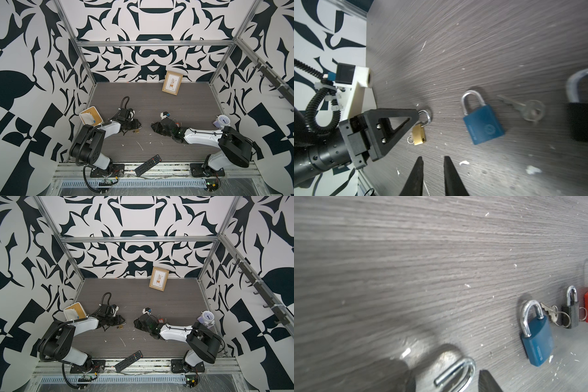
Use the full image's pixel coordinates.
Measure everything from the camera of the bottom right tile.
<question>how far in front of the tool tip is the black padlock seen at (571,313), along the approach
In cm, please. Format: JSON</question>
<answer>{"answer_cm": 10.3}</answer>
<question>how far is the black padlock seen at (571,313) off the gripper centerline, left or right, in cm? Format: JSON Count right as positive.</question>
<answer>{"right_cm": 16.4}</answer>
